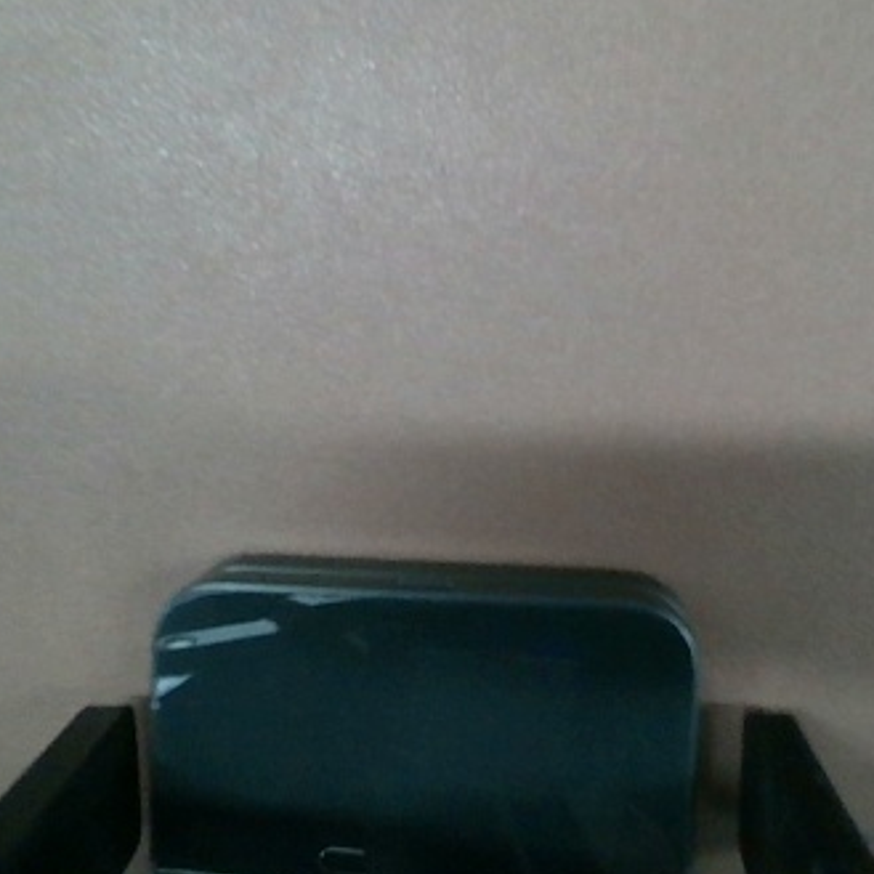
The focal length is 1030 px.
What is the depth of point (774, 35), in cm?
14.3
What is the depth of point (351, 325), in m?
0.15
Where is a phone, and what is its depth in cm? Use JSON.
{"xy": [423, 769], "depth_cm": 13.9}
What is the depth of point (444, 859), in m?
0.14
